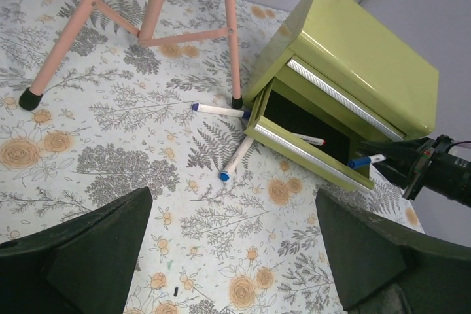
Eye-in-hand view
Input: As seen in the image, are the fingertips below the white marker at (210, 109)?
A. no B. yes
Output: B.
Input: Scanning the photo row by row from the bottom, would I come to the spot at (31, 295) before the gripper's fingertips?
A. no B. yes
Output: B.
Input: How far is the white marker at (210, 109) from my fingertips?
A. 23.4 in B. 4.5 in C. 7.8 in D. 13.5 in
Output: D.
